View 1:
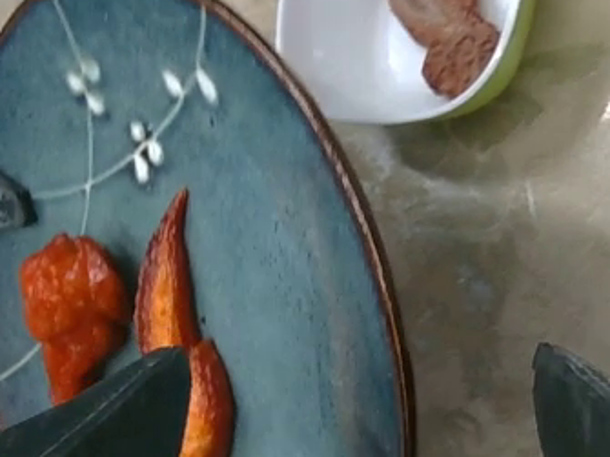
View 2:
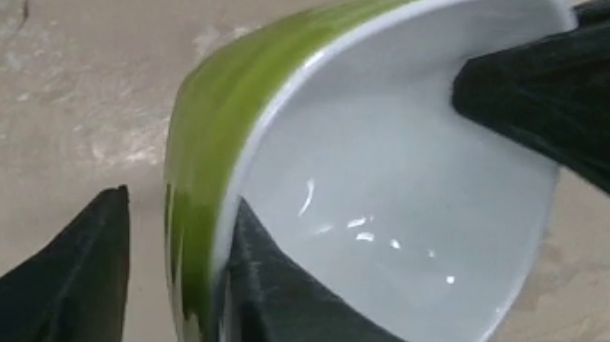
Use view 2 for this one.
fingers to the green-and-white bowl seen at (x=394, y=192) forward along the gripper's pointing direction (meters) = 0.019
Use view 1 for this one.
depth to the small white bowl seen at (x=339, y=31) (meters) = 0.287
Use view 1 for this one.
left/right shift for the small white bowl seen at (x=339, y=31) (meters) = left 0.009
